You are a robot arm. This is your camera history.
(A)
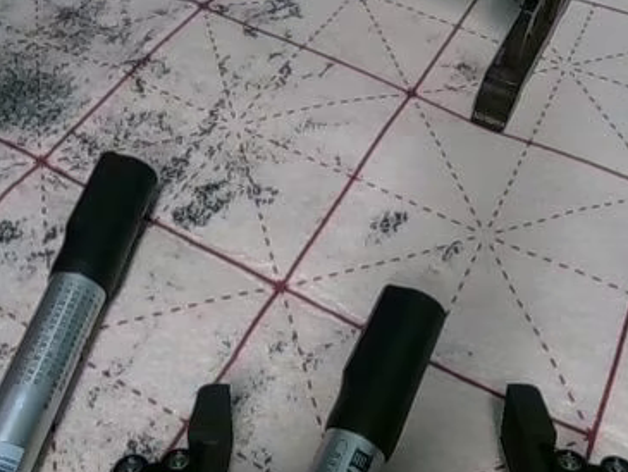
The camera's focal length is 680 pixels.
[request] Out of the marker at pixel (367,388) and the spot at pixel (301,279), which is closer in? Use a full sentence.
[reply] Between the marker at pixel (367,388) and the spot at pixel (301,279), the lens is nearest to the marker at pixel (367,388).
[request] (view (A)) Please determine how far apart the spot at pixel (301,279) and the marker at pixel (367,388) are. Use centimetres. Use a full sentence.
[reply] From the spot at pixel (301,279) to the marker at pixel (367,388) it is 4.8 centimetres.
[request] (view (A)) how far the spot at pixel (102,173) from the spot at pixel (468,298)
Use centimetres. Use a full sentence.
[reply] The estimated distance from the spot at pixel (468,298) to the spot at pixel (102,173) is 12.0 centimetres.
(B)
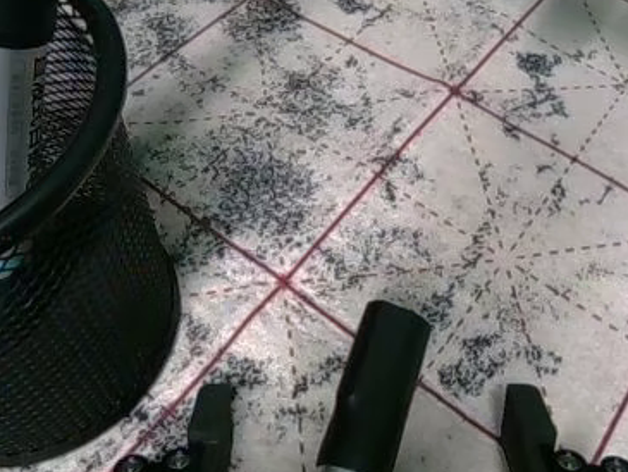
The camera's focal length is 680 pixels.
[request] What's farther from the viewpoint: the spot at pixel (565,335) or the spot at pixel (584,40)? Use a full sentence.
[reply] Of the two, the spot at pixel (565,335) and the spot at pixel (584,40), the farther is the spot at pixel (584,40).
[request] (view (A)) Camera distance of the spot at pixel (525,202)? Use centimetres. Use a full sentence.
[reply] Along the camera's viewing axis, the spot at pixel (525,202) is 22.9 centimetres out.
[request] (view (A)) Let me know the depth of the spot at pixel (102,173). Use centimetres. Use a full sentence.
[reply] The spot at pixel (102,173) sits 21.3 centimetres from the camera.
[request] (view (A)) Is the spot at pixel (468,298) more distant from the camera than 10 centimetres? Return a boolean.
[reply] true
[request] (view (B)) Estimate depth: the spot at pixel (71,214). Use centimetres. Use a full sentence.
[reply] The depth at the spot at pixel (71,214) is 12.1 centimetres.
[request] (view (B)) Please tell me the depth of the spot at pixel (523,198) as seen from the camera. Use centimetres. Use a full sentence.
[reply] In camera coordinates, the spot at pixel (523,198) has a depth of 22.1 centimetres.
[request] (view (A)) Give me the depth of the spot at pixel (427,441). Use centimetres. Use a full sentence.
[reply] The spot at pixel (427,441) is at a depth of 18.5 centimetres.
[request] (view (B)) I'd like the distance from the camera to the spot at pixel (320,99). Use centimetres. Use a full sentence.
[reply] Relative to the camera, the spot at pixel (320,99) sits at a depth of 24.4 centimetres.
